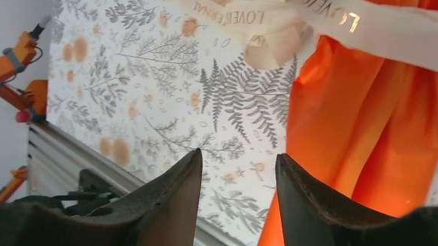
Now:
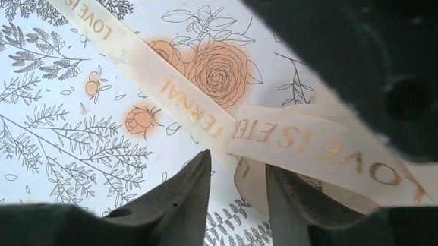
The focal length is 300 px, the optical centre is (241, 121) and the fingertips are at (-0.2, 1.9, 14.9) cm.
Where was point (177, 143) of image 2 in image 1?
[208, 33]
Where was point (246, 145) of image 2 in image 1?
[235, 26]
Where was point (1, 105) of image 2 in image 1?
[124, 50]
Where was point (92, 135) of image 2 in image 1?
[169, 46]
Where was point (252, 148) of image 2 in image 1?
[238, 27]
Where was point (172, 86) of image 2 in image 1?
[199, 5]
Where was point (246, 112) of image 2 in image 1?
[233, 7]
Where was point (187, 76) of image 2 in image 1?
out of view
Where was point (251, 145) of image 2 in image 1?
[237, 25]
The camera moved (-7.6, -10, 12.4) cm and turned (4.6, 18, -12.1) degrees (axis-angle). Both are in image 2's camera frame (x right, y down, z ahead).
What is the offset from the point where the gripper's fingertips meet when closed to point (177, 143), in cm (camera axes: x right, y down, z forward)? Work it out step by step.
In image 1: (208, 33)
Lens distortion: small
With the camera's turn undone = (208, 33) rotated by (-4.6, -18, 12.1) degrees = (127, 37)
Parallax in y = 37 - 143 = -106 px
Pixels from centre = 37 - 121 = -84 px
Depth = (focal length * move down - pixels from centre * move ahead) / parallax = (300 * (-10) - (-84) * 12.4) / (-106) = (-3000 - (-1041.6)) / (-106) = -1958.4 / (-106) = 18.5 cm
Right of the camera = (x - centre x) * depth / focal length = (177 - 241) * 18.5 / 300 = -3.9 cm
Down from the camera = (y - centre y) * depth / focal length = (143 - 121) * 18.5 / 300 = 1.4 cm
Offset = (right, down, depth) - fingertips = (-3.9, 1.4, 18.5) - (-0.2, 1.9, 14.9) = (-3.7, -0.5, 3.6) cm
If I closed now, would that point be between the fingertips? no
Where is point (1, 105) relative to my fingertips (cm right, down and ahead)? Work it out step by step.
In image 1: (124, 50)
Lens distortion: small
With the camera's turn undone = (124, 50) rotated by (-4.6, -18, 12.1) degrees = (20, 26)
Parallax in y = 26 - 105 = -79 px
Pixels from centre = 26 - 121 = -95 px
Depth = (focal length * move down - pixels from centre * move ahead) / parallax = (300 * (-10) - (-95) * 12.4) / (-79) = (-3000 - (-1178)) / (-79) = -1822 / (-79) = 23.1 cm
Right of the camera ~ -18.7 cm
Down from the camera ~ -1.2 cm
Offset = (right, down, depth) - fingertips = (-18.7, -1.2, 23.1) - (-0.2, 1.9, 14.9) = (-18.5, -3.1, 8.2) cm
If I closed now, would that point be between the fingertips? no
